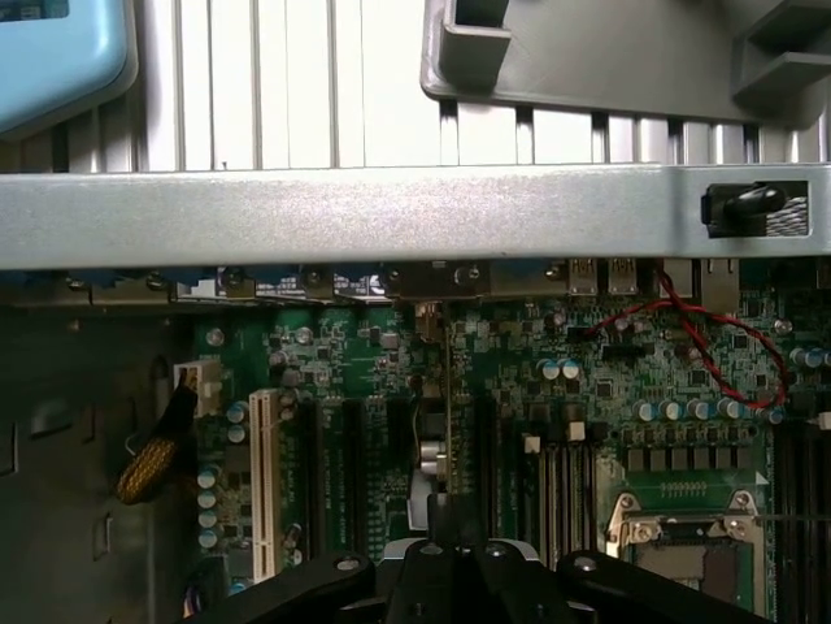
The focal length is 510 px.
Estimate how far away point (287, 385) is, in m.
0.239
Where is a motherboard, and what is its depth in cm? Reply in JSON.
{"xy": [587, 436], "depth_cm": 22.9}
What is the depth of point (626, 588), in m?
0.095
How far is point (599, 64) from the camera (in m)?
0.256
